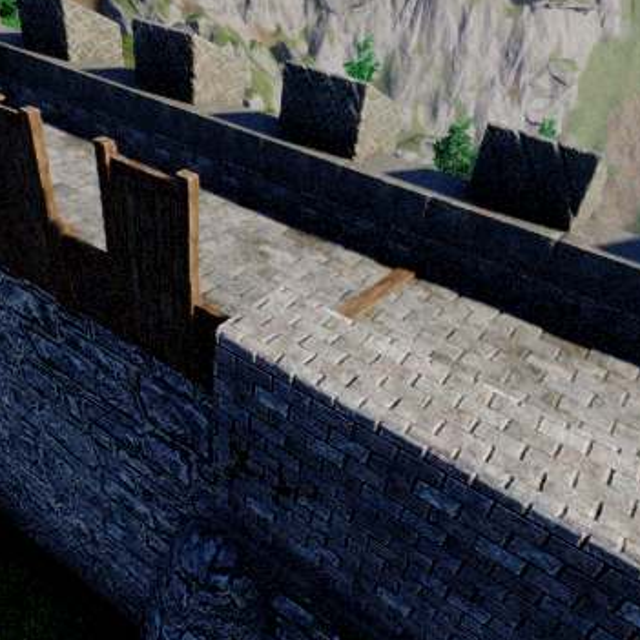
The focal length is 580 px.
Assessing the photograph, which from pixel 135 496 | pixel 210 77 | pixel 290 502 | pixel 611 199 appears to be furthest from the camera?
pixel 611 199

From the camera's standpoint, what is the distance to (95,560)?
10.9m

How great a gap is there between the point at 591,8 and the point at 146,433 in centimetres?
9709

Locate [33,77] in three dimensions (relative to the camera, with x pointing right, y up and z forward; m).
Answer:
(-5.34, 4.41, 11.18)

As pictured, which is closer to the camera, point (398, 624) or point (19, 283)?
point (398, 624)

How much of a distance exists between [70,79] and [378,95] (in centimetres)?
582

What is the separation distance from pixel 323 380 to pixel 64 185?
6.70 metres

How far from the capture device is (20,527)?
509 inches

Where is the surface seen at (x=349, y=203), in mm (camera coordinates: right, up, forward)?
(381, 1567, 8465)

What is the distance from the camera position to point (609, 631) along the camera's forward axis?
12.6 feet

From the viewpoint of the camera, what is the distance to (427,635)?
16.5ft

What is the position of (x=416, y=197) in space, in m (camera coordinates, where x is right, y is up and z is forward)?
(1.22, 1.51, 7.87)

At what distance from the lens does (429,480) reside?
4.23 metres

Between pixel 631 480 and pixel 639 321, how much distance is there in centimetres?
348

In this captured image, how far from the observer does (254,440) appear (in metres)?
5.27

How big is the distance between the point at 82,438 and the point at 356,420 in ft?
19.2

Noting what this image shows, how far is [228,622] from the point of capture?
24.2ft

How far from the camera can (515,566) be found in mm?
4094

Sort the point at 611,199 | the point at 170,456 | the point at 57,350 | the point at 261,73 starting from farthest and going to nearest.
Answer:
the point at 611,199, the point at 261,73, the point at 57,350, the point at 170,456

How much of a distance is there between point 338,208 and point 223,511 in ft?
15.0

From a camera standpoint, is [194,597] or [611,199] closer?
[194,597]

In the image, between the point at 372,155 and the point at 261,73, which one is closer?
the point at 372,155

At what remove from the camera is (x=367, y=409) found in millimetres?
4347
